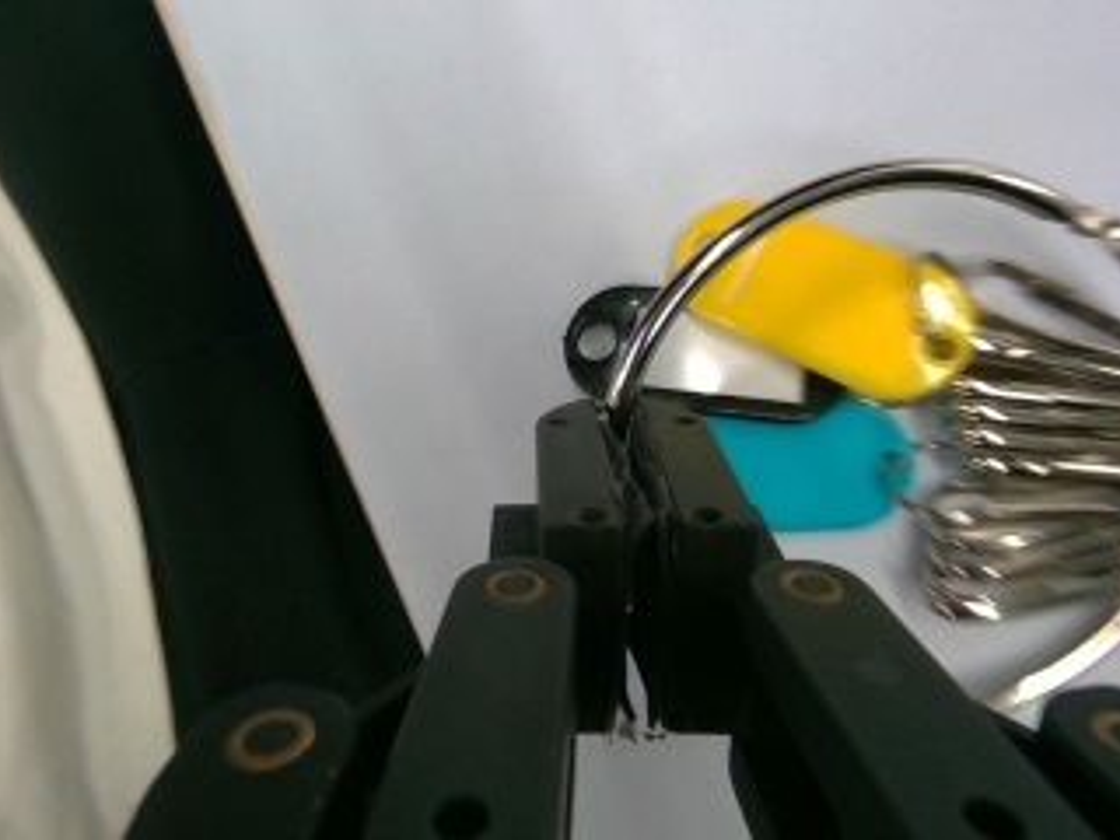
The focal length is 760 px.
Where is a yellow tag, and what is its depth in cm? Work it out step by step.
Pixel: (859, 309)
Endpoints: (744, 253), (967, 362)
Size in pixels = √((967 − 744)² + (362 − 253)²) = 248 px
Physical size ≈ 3.7 cm
Distance from the camera = focal length × physical size / size in pixels = 760 × 3.7 / 248 = 11.3 cm
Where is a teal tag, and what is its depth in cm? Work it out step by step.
Pixel: (824, 467)
Endpoints: (808, 422), (822, 530)
Size in pixels = √((822 − 808)² + (530 − 422)²) = 109 px
Physical size ≈ 1.8 cm
Distance from the camera = focal length × physical size / size in pixels = 760 × 1.8 / 109 = 12.6 cm
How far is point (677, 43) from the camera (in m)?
0.132
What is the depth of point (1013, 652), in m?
0.123
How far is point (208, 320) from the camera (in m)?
0.234
